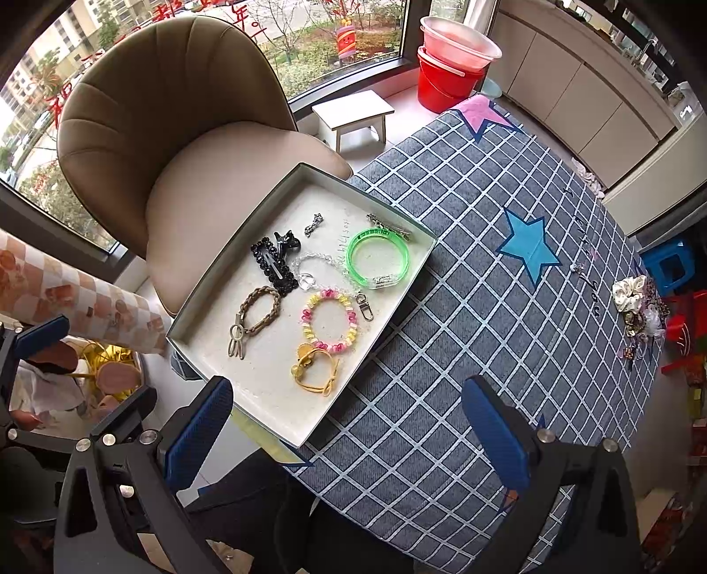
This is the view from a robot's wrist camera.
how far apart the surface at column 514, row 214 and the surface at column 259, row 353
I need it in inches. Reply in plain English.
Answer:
In the real scene, the surface at column 514, row 214 and the surface at column 259, row 353 are separated by 16.8 inches, point to point.
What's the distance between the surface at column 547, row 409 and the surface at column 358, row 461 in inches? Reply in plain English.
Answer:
The estimated distance from the surface at column 358, row 461 to the surface at column 547, row 409 is 11.0 inches.
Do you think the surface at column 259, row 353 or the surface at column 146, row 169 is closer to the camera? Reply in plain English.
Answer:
Depth-wise, of the surface at column 259, row 353 and the surface at column 146, row 169, the nearer is the surface at column 259, row 353.
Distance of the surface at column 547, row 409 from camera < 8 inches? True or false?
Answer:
False.
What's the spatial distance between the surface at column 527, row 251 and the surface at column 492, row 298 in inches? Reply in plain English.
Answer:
Measured point to point, the surface at column 527, row 251 and the surface at column 492, row 298 are 4.3 inches apart.
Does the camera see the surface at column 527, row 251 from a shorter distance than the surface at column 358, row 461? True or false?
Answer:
False.
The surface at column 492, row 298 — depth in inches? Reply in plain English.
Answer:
The camera sees the surface at column 492, row 298 at a depth of 12.9 inches.
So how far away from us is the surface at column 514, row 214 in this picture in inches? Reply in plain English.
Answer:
Judging by eye, the surface at column 514, row 214 is 14.1 inches from the camera.
